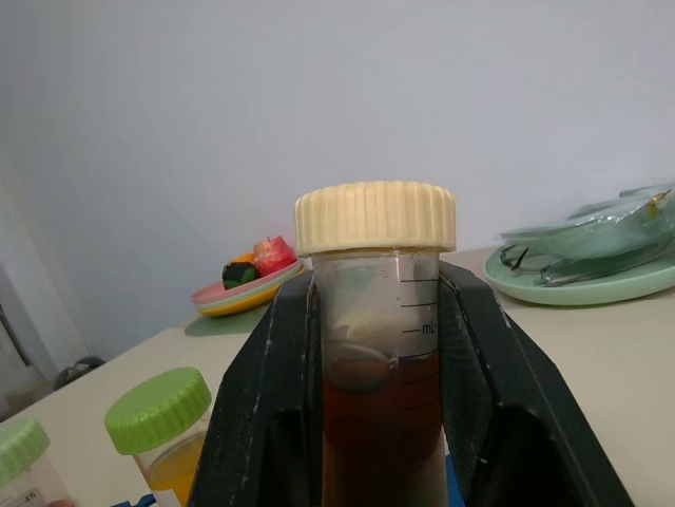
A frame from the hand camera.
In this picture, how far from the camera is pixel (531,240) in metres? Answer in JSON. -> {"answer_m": 0.389}
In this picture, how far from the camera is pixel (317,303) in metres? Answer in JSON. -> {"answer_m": 0.086}
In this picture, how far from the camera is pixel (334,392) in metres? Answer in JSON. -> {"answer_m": 0.083}
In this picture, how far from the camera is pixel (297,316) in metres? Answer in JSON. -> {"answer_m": 0.077}
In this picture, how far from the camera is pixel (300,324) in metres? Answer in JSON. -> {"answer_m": 0.074}
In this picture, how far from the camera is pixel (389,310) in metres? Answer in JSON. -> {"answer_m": 0.079}
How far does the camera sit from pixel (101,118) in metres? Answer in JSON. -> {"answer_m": 0.904}
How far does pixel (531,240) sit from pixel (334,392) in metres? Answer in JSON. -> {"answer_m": 0.362}
